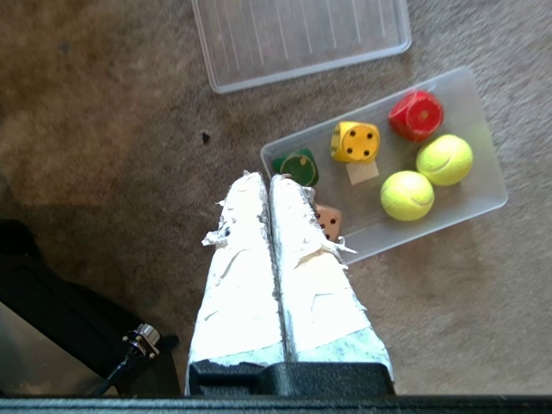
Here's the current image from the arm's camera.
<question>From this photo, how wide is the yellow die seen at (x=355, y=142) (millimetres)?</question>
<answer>59 millimetres</answer>
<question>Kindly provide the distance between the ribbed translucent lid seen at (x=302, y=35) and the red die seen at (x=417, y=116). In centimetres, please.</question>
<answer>18.6 centimetres</answer>
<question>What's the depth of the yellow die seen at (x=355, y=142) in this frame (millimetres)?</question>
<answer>474 millimetres</answer>
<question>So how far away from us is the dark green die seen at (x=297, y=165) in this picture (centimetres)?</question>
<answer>48.0 centimetres</answer>
